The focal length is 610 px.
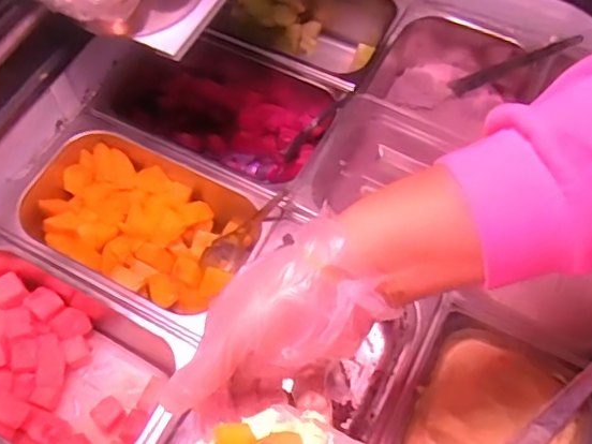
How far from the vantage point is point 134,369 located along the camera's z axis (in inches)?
24.54

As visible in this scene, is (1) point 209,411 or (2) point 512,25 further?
(2) point 512,25

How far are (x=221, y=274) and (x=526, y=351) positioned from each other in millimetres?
310

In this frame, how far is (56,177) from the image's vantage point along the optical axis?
0.65 metres

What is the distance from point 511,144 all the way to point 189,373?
0.21 m

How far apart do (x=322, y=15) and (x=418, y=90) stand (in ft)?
0.57

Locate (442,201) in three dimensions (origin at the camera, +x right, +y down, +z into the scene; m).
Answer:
(0.077, -0.011, 0.322)

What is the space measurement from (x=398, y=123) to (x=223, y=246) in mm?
230

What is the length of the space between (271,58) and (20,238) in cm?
33.6

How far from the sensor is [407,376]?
53.0 cm

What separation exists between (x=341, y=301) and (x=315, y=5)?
1.936ft

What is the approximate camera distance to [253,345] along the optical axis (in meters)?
0.32

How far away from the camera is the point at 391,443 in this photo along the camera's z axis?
0.51 m

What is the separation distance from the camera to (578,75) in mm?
333

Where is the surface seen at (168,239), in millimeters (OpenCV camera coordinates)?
(-137, 19, 647)

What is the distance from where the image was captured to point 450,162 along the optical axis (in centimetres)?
33.2

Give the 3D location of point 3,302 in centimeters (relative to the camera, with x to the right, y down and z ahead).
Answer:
(-29.8, 8.3, 60.4)

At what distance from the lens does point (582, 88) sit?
32.5cm

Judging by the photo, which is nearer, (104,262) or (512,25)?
(104,262)

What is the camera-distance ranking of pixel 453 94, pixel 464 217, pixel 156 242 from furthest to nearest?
pixel 453 94 → pixel 156 242 → pixel 464 217

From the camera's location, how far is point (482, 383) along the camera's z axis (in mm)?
556

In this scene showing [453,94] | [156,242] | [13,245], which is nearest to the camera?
[13,245]

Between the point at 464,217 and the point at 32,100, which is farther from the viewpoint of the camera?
the point at 32,100
